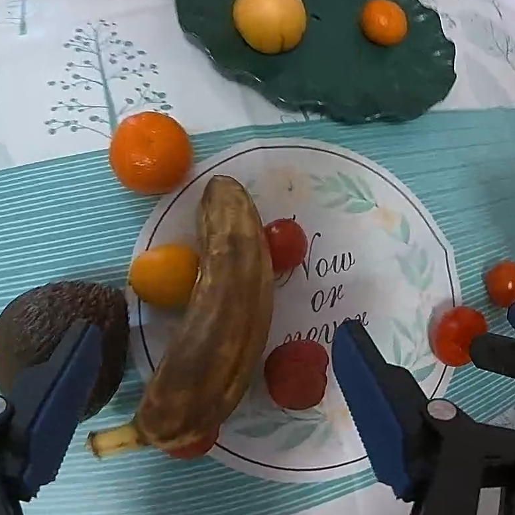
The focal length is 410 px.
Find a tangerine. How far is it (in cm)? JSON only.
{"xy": [149, 154], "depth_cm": 20.8}
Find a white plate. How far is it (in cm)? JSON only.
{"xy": [378, 265], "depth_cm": 23.0}
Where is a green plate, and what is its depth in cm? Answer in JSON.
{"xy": [337, 73], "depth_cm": 28.1}
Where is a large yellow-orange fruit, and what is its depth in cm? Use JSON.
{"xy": [267, 10], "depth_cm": 24.9}
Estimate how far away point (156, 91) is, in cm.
26.8
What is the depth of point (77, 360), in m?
0.099
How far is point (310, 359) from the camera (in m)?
0.179
